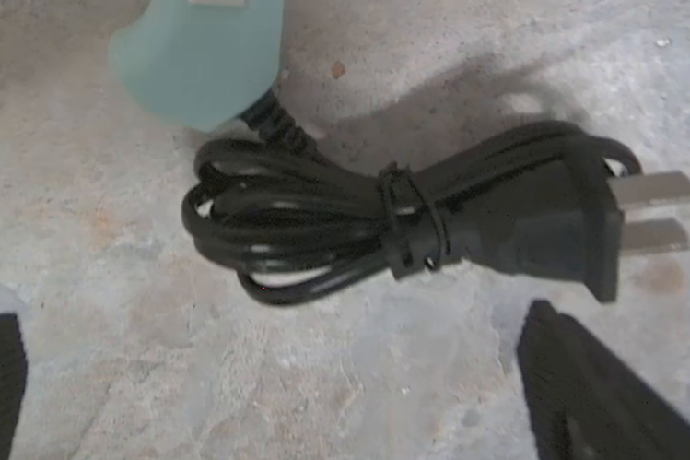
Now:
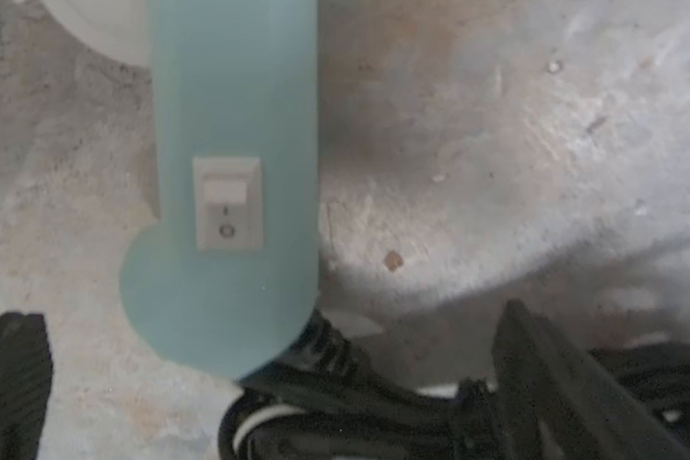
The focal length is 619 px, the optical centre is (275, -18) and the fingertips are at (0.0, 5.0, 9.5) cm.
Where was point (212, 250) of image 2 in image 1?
[201, 2]
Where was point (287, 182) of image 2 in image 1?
out of view
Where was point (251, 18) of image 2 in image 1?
out of view
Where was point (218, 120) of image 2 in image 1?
out of view
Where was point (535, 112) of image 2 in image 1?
out of view
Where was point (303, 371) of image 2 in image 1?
[260, 143]
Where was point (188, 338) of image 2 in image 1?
[169, 92]
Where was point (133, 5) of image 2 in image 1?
out of view
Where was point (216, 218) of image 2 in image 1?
out of view
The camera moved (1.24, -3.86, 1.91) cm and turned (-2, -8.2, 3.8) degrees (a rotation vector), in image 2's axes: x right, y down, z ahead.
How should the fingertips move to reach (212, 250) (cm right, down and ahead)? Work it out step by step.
Same point in image 1: (201, 2)
Lens distortion: small
Without the rotation = (201, 2) rotated by (2, 8.2, -3.8) degrees = (291, -18)
Disparity in y = -18 - 250 = -268 px
Pixels from centre = -18 - (-18) = 0 px
Depth = (focal length * move down - pixels from centre * move ahead) / disparity = (619 * (-3.86) - 0 * 1.91) / (-268) = (-2389.34 - 0) / (-268) = -2389.34 / (-268) = 8.9 cm
Right of the camera: about -0.9 cm
Down from the camera: about 3.6 cm
Offset = (right, down, depth) - fingertips = (-0.9, 3.6, 8.9) - (0.0, 5.0, 9.5) = (-0.9, -1.4, -0.6) cm
If I closed now, would that point be between the fingertips? maybe
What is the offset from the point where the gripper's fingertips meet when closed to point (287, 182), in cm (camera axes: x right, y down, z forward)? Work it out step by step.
Same point in image 1: out of view, so can't triangulate
Depth by eye: about 9.5 cm
Right of the camera: about 0.2 cm
Down from the camera: about 2.9 cm
Offset = (right, down, depth) - fingertips = (0.2, 2.9, 9.5) - (0.0, 5.0, 9.5) = (0.2, -2.1, 0.0) cm
If I closed now, would that point be between the fingertips? no
